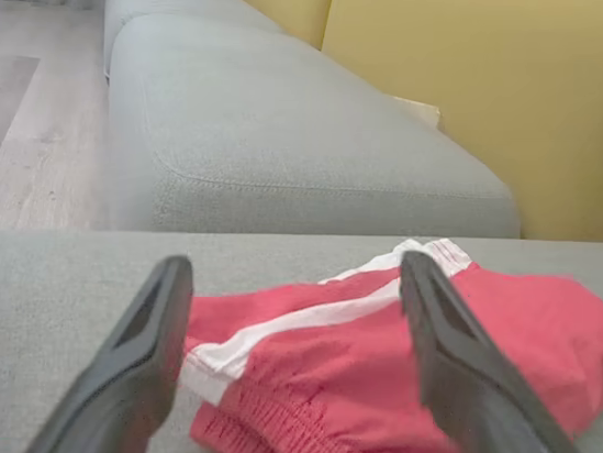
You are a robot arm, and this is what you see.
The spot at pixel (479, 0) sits 38.7 inches from the camera.
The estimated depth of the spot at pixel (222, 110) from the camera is 30.0 inches.
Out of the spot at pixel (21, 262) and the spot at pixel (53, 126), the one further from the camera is the spot at pixel (53, 126).
